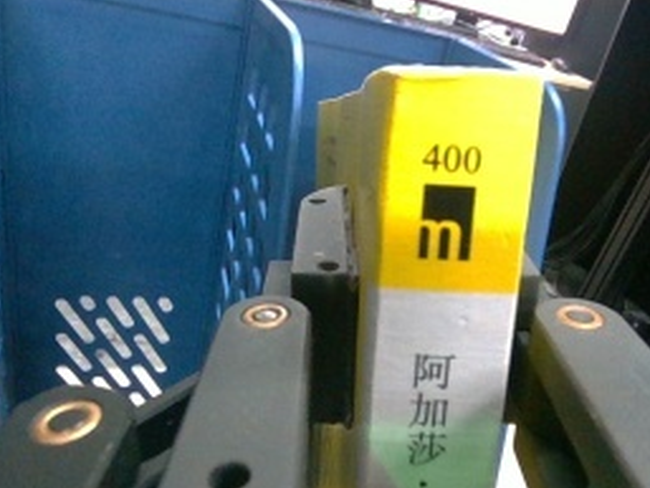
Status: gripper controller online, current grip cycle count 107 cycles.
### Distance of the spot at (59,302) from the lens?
241 mm

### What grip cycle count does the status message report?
The status message reports a grip cycle count of 107 cycles.

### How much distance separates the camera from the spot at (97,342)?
257 mm

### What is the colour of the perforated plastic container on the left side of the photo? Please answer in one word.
Blue

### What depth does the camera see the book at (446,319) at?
74 mm

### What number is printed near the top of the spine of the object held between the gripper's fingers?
The number 400 is printed near the top of the spine.

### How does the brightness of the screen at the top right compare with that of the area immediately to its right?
The screen is very bright and appears washed out, whereas the area to its right is dark.

